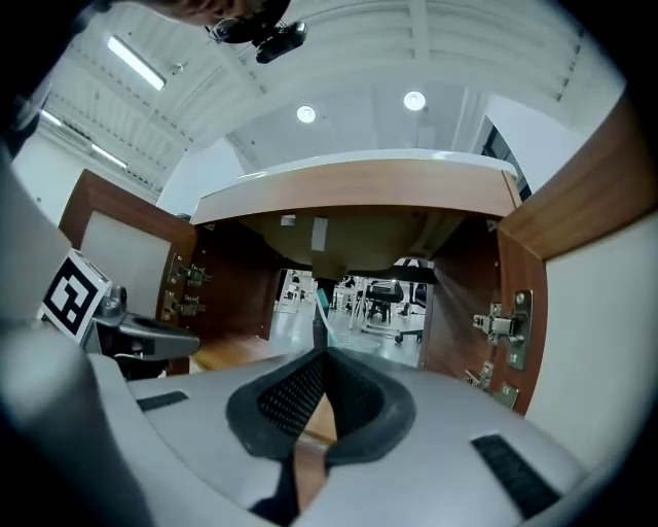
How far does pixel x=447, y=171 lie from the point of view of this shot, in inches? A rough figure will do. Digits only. 5
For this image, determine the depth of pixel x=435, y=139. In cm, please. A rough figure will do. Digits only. 321
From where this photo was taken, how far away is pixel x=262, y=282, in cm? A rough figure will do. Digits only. 55
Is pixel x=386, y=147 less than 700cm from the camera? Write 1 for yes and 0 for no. 1
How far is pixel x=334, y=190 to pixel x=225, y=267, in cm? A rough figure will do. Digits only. 38
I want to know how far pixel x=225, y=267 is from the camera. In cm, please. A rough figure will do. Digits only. 39
